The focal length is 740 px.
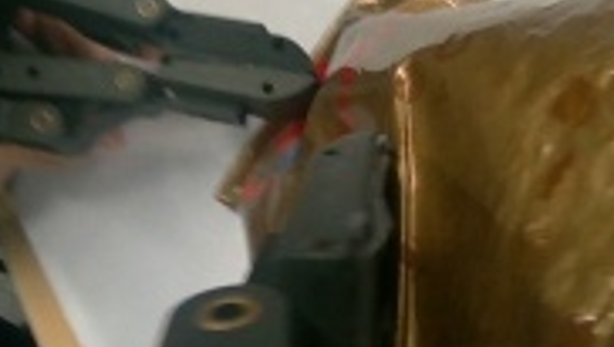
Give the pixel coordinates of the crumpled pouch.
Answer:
(565, 254)

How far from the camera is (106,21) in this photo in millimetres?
201

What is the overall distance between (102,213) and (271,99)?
0.115 meters

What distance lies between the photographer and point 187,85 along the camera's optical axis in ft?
0.627

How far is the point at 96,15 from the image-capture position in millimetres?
200

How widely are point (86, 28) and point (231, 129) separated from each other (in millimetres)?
58

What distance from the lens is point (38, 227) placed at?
30.4 cm

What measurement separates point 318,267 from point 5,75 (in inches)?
5.75

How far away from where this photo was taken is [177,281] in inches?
9.43

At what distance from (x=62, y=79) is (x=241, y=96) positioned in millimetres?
45

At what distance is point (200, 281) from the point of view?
232mm

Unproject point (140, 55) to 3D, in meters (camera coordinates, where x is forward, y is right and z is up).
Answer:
(0.206, -0.044, 0.032)

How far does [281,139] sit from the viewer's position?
0.668 ft

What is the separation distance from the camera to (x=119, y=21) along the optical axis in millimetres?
198

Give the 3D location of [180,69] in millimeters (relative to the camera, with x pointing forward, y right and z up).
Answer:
(192, -31, 26)
